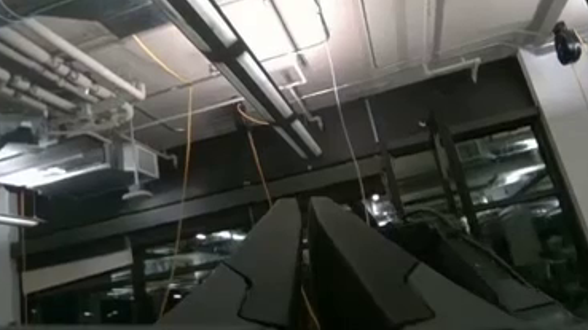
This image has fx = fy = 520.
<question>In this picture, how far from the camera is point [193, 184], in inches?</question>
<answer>192</answer>
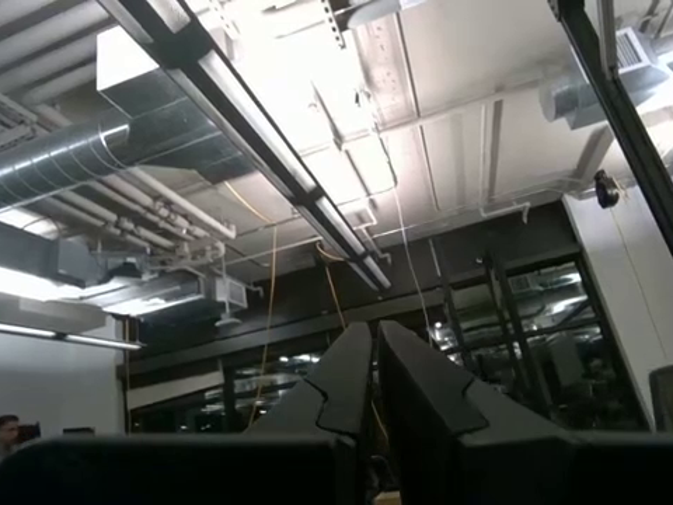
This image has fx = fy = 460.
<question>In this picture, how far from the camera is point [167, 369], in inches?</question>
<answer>200</answer>
